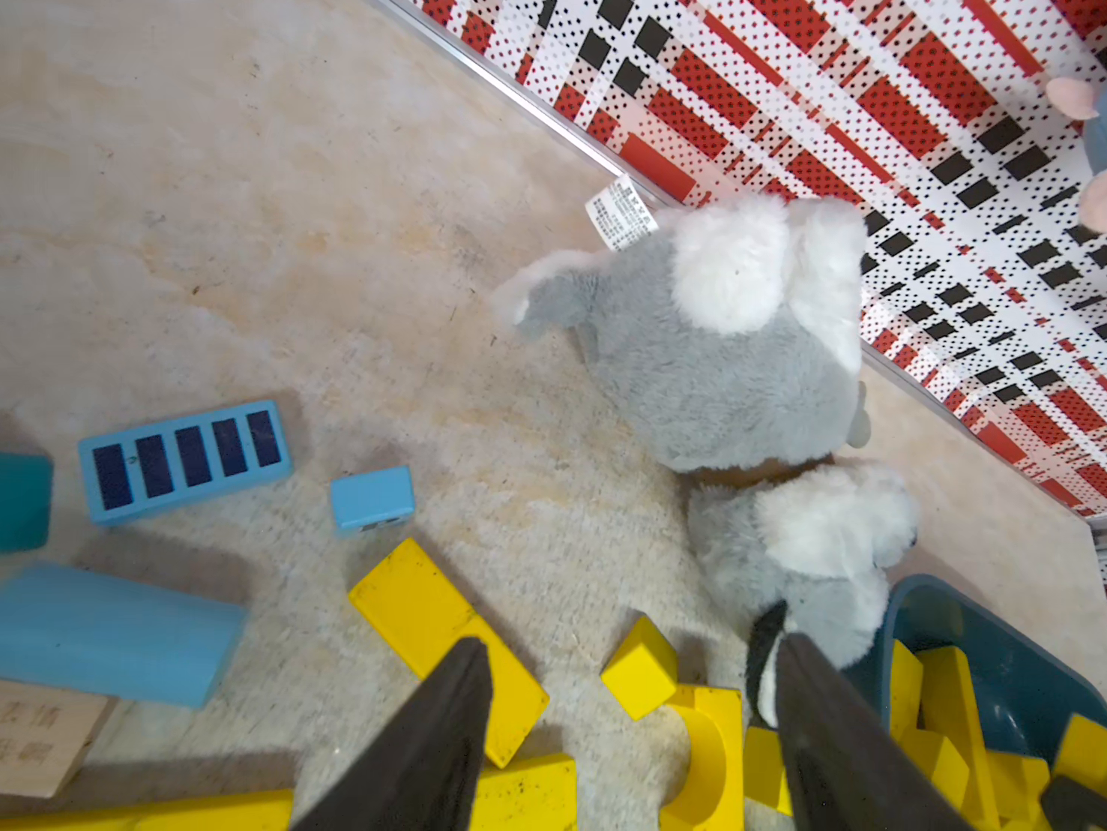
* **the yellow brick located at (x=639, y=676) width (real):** 36mm.
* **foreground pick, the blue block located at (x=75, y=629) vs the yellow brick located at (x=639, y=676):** The blue block.
